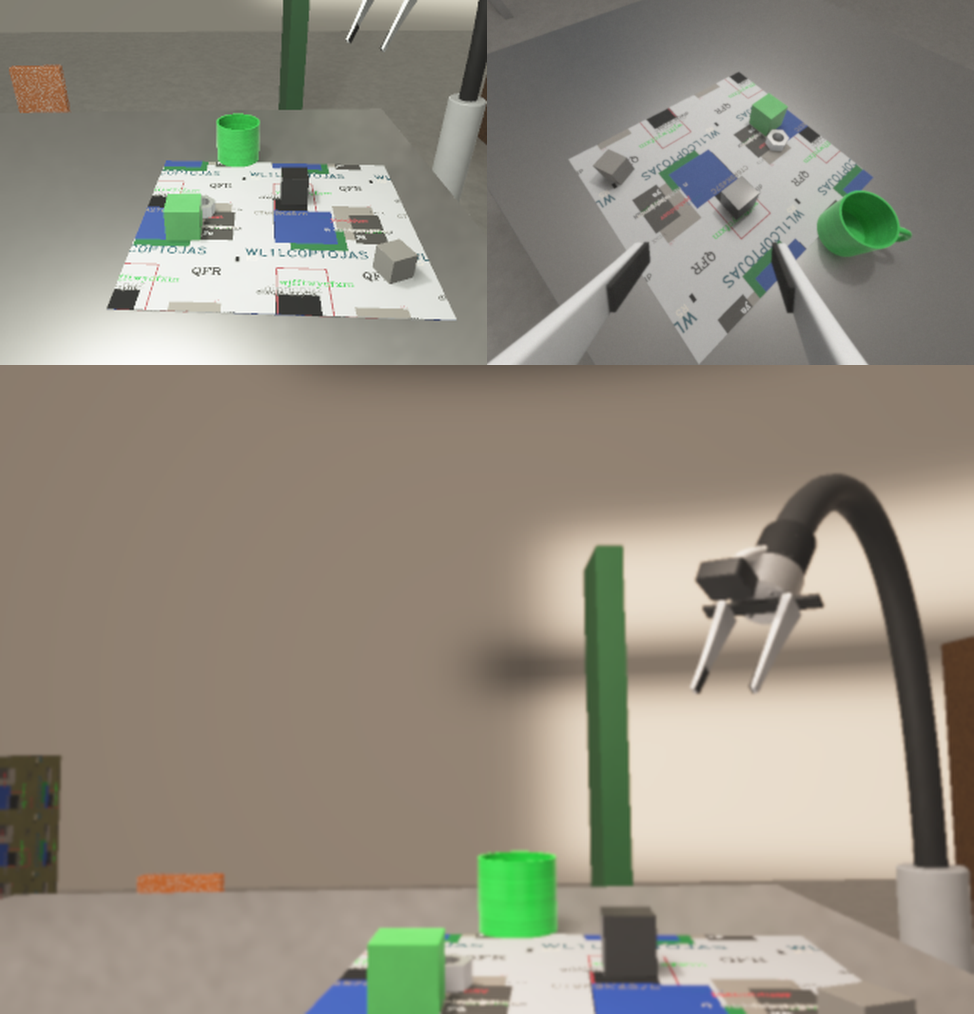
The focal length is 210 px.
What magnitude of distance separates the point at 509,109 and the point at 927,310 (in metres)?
0.85

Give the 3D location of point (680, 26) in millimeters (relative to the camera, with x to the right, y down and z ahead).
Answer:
(-146, -465, 623)

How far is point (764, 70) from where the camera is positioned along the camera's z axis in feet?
1.79

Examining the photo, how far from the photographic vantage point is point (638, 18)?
631 mm

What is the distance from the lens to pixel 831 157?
426 millimetres

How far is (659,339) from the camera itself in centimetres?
27.9

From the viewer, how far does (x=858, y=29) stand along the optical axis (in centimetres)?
66.6

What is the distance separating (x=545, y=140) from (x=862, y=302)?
2.057 feet

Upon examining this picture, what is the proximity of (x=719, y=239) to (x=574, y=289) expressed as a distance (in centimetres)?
21.5

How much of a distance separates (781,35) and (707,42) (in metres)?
0.23

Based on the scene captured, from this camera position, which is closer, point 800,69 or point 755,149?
point 755,149

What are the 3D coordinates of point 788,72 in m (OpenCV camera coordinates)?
(0.154, -0.291, 0.548)

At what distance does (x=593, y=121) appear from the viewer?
0.44 m

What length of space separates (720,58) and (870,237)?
54.3 cm

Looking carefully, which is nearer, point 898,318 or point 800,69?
point 898,318

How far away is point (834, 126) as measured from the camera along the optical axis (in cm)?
46.8

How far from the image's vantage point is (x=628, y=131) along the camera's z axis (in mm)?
434

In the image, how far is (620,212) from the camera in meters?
0.35

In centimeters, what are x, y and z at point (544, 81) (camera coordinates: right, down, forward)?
(-42.7, -23.4, 49.1)

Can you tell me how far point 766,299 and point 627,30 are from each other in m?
0.76
